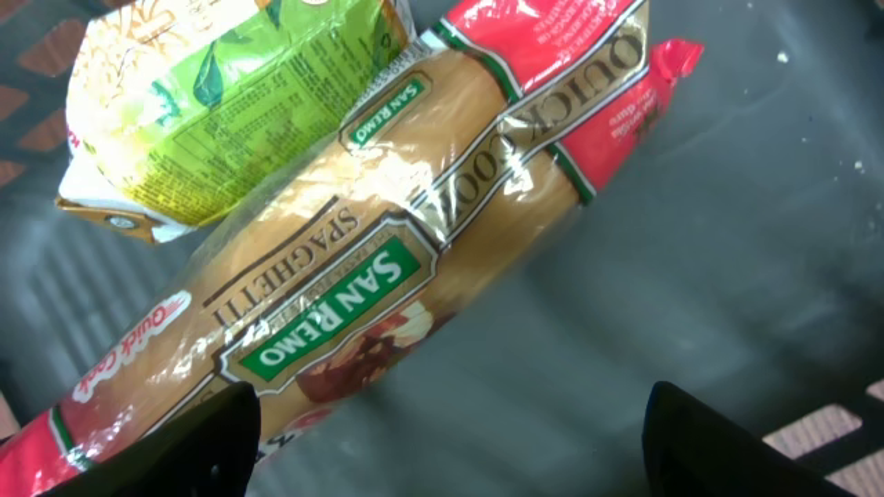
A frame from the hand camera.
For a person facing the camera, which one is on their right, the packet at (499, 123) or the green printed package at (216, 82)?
the green printed package
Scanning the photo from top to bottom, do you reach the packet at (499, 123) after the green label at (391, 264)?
no
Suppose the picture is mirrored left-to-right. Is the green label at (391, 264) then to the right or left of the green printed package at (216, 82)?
left
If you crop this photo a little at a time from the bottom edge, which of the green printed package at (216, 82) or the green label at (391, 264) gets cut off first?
the green label
